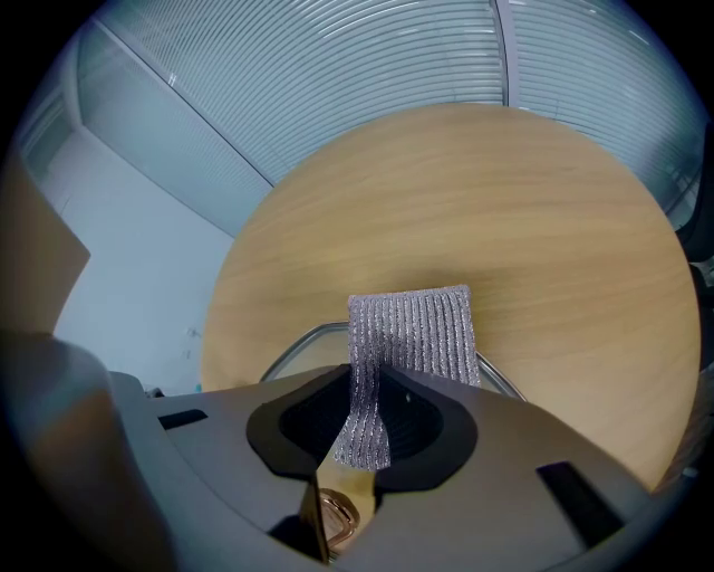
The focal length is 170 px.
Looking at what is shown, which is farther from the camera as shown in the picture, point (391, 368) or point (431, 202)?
point (431, 202)

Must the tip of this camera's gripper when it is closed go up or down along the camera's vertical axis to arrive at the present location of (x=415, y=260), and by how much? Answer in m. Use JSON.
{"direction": "up", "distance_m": 0.076}

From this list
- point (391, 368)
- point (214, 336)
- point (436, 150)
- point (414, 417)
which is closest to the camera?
point (414, 417)

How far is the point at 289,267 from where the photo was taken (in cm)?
24.5

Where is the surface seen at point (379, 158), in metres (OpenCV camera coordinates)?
(0.031, -0.233, 0.269)

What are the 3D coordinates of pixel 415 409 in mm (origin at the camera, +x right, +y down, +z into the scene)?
(24, 58, 66)

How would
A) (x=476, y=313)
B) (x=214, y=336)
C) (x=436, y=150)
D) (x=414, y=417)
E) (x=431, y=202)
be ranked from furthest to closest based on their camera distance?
1. (x=214, y=336)
2. (x=436, y=150)
3. (x=431, y=202)
4. (x=476, y=313)
5. (x=414, y=417)

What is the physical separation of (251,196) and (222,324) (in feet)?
3.003

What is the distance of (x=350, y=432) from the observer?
0.098 m

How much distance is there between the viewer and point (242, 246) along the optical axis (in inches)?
14.65

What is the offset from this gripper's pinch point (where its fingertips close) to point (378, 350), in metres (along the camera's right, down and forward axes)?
(0.018, -0.007, 0.006)

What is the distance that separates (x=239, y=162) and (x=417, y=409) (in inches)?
41.83

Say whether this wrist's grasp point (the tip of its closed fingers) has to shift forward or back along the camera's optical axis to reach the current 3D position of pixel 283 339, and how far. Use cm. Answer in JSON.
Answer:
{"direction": "forward", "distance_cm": 9.1}

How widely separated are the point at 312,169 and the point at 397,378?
47.5cm

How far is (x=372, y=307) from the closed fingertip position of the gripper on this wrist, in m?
0.042

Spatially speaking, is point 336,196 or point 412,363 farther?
point 336,196

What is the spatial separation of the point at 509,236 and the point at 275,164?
89.4 centimetres

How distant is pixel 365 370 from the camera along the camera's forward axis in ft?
0.360

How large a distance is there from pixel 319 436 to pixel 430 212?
21.8cm

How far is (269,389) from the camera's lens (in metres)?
0.065

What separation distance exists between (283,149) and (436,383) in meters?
0.855

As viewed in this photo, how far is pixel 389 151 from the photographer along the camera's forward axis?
0.266m

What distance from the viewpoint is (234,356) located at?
0.757 feet

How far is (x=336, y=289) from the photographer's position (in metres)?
0.191

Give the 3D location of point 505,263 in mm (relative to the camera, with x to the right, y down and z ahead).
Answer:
(128, -19, 124)

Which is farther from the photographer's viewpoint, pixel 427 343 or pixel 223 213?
pixel 223 213

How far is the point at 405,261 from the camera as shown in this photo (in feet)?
0.550
